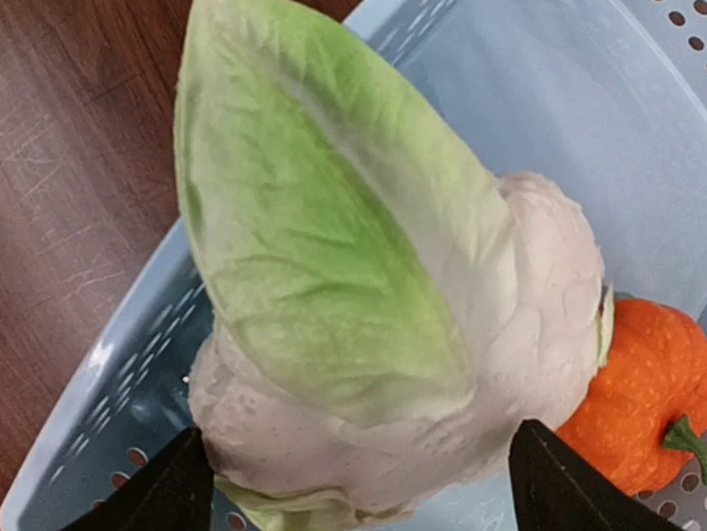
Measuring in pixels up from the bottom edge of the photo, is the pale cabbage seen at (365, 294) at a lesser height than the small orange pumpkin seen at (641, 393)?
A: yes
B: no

B

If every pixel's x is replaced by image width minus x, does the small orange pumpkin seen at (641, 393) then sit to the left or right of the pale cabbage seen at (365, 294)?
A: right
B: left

B

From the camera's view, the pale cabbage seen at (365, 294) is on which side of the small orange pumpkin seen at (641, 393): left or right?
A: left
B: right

A

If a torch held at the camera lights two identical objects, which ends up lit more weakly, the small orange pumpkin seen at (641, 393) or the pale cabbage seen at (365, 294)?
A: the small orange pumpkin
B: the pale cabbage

A

